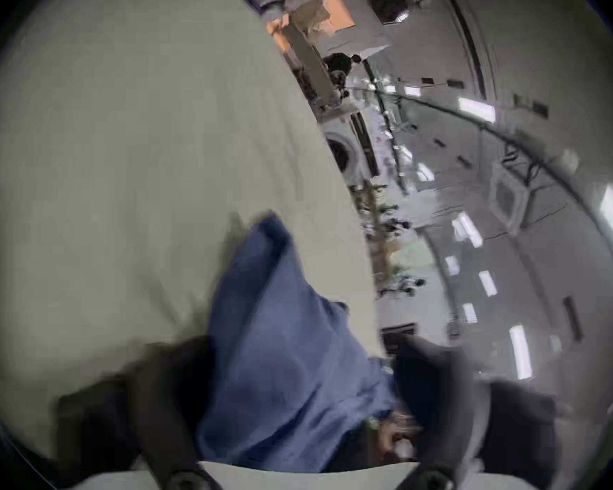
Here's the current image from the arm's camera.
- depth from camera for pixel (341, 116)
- 121 cm
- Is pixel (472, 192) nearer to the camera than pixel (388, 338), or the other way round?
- pixel (388, 338)
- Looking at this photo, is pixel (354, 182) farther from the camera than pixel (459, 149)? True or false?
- false
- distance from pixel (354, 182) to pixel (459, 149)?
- 755 cm
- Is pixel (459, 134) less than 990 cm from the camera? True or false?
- true
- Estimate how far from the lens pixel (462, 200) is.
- 570 cm
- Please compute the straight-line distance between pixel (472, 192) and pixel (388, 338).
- 579 cm
